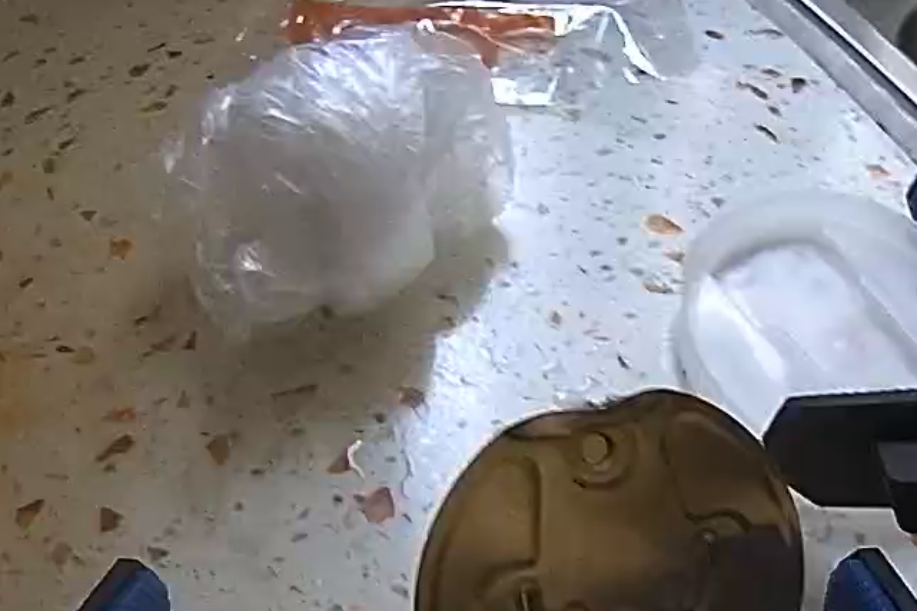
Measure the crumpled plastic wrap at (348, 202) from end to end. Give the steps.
Physical span ≈ 4.4 cm
Edge pixels: (319, 41), (368, 310)
Apparent span = sqrt((368 - 319)^2 + (310 - 41)^2) = 273 px
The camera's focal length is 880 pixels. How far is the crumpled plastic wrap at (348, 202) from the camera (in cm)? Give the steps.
Distance from the camera = focal length * physical span / apparent span = 880 * 4.4 / 273 = 14.2 cm
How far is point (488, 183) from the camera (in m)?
0.158
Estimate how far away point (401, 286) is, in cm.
14.6
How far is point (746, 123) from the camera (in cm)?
19.3
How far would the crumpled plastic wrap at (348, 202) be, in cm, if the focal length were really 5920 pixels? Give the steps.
Distance from the camera = focal length * physical span / apparent span = 5920 * 4.4 / 273 = 95.4 cm
